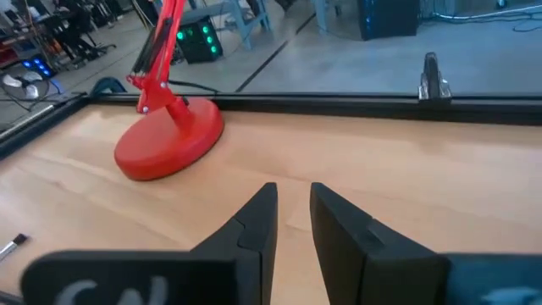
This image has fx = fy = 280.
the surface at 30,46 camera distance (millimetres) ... 3929
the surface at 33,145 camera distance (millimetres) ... 542
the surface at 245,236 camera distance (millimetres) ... 64
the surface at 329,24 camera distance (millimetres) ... 3172
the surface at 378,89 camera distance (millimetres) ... 1872
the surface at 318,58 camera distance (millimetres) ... 2553
